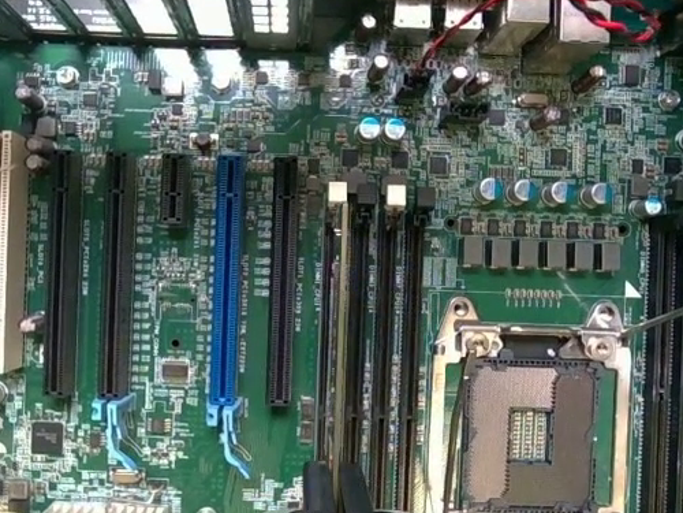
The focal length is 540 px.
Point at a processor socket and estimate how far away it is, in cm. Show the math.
Pixel: (532, 435)
Edges: (525, 510), (529, 365)
Apparent span = sqrt((529 - 525)^2 + (510 - 365)^2) = 145 px
Actual span: about 5.5 cm
Depth = focal length * actual span / apparent span = 540 * 5.5 / 145 = 20.5 cm
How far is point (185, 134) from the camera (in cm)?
20.4
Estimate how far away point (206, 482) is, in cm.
20.4
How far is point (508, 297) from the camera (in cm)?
20.4
